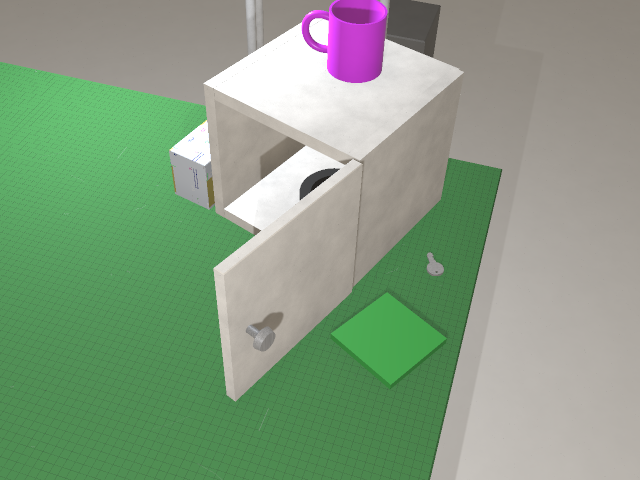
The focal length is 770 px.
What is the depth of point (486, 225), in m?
1.119
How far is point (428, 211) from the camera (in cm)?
113.7
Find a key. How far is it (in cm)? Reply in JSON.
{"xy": [434, 266], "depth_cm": 105.3}
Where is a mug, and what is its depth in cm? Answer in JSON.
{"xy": [351, 40], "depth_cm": 93.5}
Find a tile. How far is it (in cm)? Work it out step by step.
Position in the image: (388, 339)
Opposite edges: (359, 313), (419, 364)
Span in pixels = √((419 - 359)² + (364 - 313)²) = 79 px
Physical span ≈ 10.3 cm
Distance from the camera = focal length · physical span / span in pixels = 770 · 10.3 / 79 = 100.4 cm
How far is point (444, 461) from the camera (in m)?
1.611
